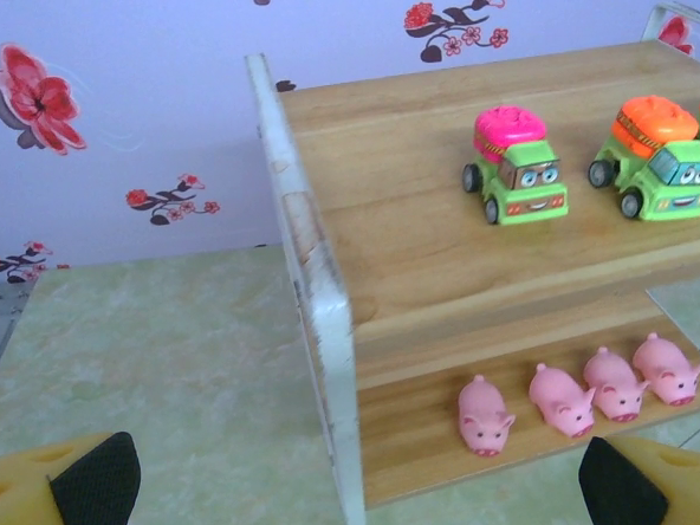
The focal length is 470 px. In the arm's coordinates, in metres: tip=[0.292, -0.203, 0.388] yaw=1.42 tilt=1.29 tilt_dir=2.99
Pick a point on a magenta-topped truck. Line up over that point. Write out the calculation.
Magenta-topped truck: pixel (520, 166)
Spot straight below the gripper: below the image
Offset right in the image ≈ 0.061 m
Offset up in the image ≈ 0.113 m
Image right, in the arm's axes = (cos(yaw), sin(yaw)) = (cos(1.42), sin(1.42)) = (0.150, 0.989)
Image up, in the arm's axes = (-sin(yaw), cos(yaw)) = (-0.989, 0.150)
Move = offset right × image right + offset up × image up = 0.061 × (0.150, 0.989) + 0.113 × (-0.989, 0.150) = (-0.103, 0.077) m
New position = tip + move = (0.292, -0.203) + (-0.103, 0.077) = (0.189, -0.126) m
Distance to move = √((-0.103)² + 0.077²) = 0.129 m
Lined up before moving (within 0.02 m)? 0.129 ≥ 0.02, so no
